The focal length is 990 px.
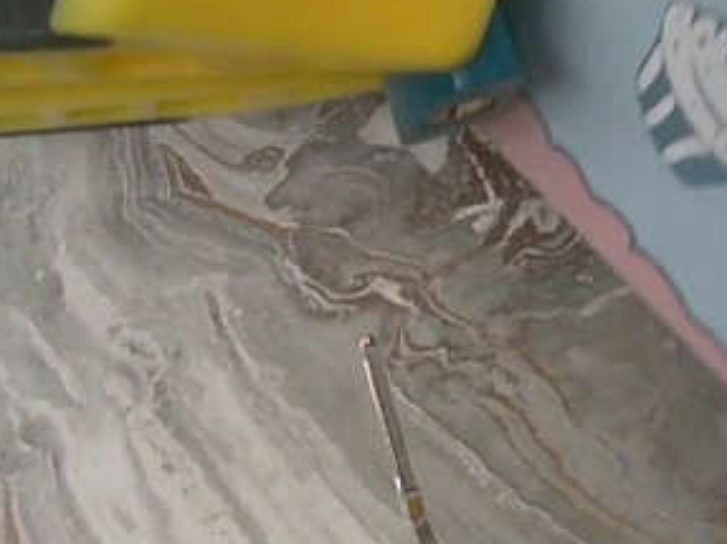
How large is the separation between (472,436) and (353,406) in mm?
24

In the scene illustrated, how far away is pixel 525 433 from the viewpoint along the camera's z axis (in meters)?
0.166

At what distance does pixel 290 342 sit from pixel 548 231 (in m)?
0.054

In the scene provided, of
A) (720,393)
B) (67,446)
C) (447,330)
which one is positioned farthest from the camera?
(67,446)

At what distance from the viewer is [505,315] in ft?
0.580

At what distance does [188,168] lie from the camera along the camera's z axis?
221mm

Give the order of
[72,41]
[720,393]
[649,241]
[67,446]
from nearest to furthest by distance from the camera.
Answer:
1. [72,41]
2. [649,241]
3. [720,393]
4. [67,446]

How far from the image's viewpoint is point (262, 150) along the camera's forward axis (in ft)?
0.705

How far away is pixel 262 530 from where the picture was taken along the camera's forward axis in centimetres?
17.7

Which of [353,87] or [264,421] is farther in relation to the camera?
[264,421]

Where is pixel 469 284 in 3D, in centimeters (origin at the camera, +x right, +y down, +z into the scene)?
(2.0, 0.2, 18.2)

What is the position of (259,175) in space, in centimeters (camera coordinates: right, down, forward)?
(-2.2, -2.1, 21.2)

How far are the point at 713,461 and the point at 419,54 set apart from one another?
9.4cm

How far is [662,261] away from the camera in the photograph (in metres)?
0.095

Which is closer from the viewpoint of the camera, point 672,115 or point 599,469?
point 672,115

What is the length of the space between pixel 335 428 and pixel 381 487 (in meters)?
0.014

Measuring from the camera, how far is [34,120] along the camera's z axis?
11.4cm

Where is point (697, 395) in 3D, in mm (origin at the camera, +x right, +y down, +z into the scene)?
(54, 20, 158)

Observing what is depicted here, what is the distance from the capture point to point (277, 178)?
210 mm

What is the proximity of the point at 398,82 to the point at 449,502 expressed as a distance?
85mm

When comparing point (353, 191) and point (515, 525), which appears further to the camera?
point (353, 191)

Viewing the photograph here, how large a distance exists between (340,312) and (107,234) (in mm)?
63

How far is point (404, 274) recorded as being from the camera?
0.188m
